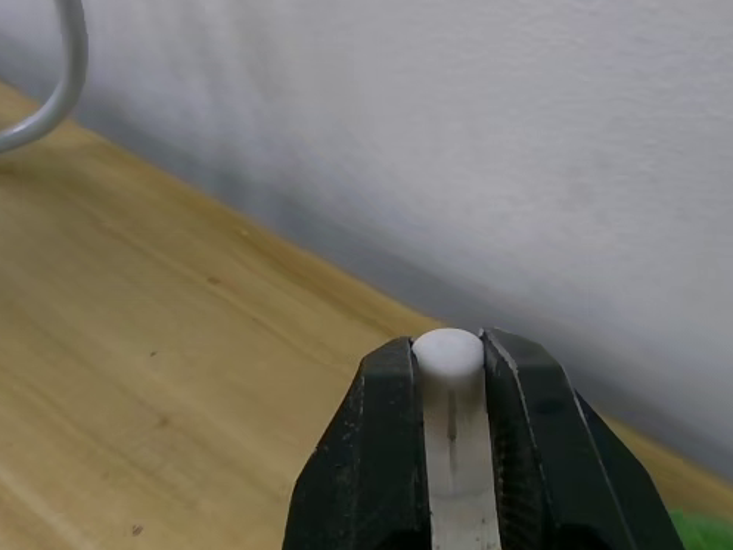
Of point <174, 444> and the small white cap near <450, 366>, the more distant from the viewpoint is point <174, 444>.
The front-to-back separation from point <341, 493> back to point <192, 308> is 4.3 inches.
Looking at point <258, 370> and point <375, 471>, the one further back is point <258, 370>.
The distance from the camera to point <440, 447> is 3.8 inches.
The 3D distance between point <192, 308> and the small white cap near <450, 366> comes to 4.0 inches.
